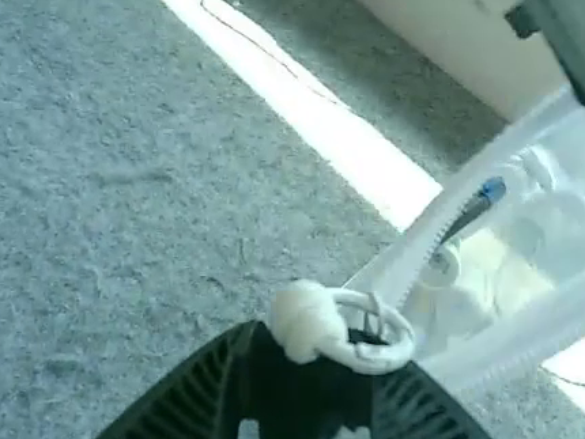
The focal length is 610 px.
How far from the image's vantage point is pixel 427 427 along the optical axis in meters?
0.093

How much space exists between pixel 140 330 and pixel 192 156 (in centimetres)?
12.3

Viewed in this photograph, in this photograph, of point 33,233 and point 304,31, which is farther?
point 304,31

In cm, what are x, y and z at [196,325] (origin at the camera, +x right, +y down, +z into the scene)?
(-4.5, 5.0, 29.4)

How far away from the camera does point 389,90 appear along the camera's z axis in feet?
1.593

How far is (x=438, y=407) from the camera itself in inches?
3.86

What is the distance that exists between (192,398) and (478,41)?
47.9 cm

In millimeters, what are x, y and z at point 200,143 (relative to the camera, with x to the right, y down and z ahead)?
(-56, -46, 379)

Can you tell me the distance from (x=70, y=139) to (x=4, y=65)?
0.225 ft

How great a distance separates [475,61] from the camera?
520mm

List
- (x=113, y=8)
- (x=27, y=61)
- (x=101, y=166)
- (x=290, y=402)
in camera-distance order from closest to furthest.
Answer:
(x=290, y=402) → (x=101, y=166) → (x=27, y=61) → (x=113, y=8)

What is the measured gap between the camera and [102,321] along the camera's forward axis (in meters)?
0.282

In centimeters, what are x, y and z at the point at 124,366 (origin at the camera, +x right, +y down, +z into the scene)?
(-7.2, 6.4, 27.1)

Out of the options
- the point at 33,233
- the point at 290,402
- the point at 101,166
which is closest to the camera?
the point at 290,402

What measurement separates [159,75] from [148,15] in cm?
6.9

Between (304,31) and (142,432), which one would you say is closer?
(142,432)

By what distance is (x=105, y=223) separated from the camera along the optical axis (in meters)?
0.319

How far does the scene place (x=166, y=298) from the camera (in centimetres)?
30.0

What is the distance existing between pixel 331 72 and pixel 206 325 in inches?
10.06

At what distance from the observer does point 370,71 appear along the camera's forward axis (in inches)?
19.53

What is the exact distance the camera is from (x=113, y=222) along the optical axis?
32.1 cm

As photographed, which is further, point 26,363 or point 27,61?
point 27,61

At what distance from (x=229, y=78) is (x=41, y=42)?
0.118m
